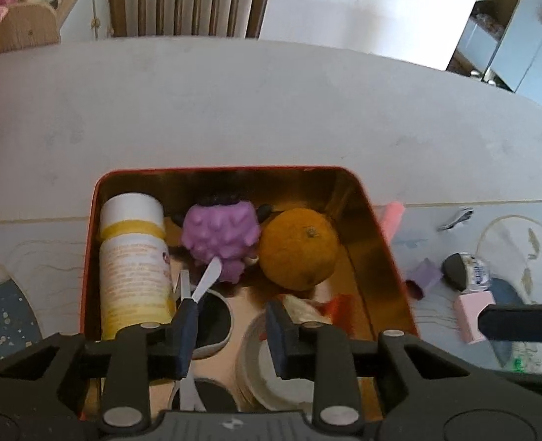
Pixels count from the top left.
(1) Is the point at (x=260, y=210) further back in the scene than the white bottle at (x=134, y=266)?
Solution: yes
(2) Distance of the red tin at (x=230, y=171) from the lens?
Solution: 24.3 cm
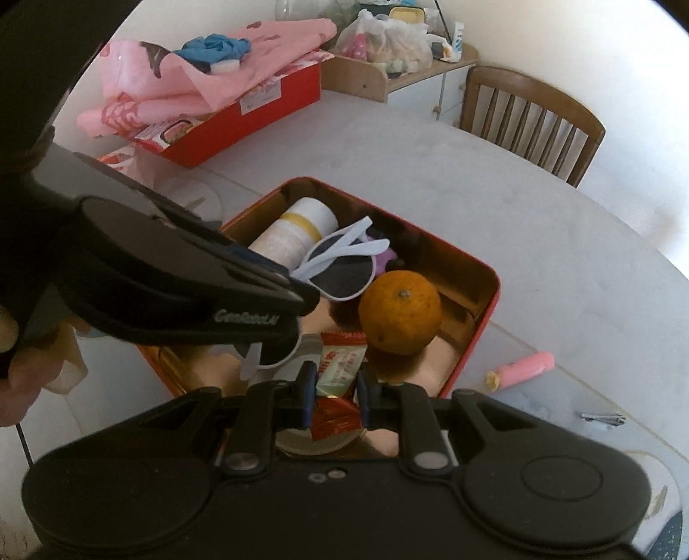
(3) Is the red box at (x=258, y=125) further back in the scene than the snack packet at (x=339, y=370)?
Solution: yes
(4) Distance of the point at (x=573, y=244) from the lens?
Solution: 29.4 cm
